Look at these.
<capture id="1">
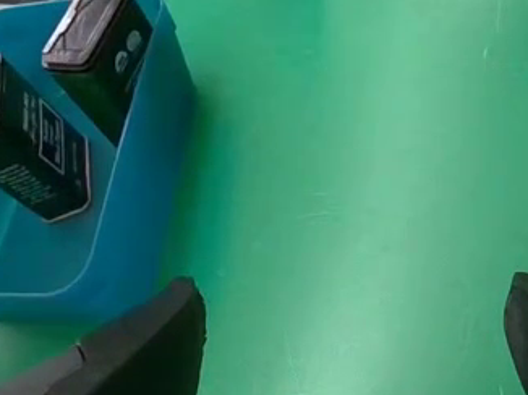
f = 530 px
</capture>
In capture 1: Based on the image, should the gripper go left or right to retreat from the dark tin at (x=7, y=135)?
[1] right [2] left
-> [1]
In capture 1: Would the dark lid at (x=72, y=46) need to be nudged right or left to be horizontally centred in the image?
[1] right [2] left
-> [1]
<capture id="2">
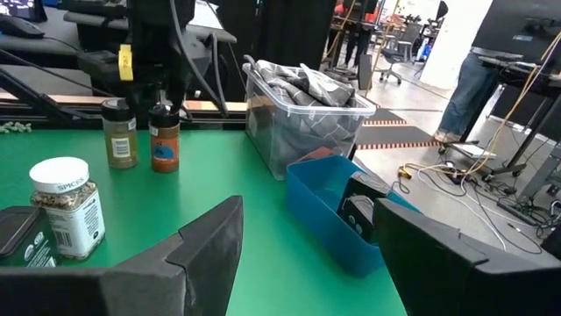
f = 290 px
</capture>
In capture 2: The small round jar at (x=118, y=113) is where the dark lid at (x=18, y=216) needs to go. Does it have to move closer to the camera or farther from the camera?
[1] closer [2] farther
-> [2]
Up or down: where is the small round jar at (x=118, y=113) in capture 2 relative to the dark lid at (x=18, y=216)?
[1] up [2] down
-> [1]
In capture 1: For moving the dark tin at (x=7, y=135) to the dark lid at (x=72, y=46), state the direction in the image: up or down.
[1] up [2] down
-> [1]
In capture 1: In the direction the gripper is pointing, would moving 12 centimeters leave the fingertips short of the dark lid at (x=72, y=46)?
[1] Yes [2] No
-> [1]
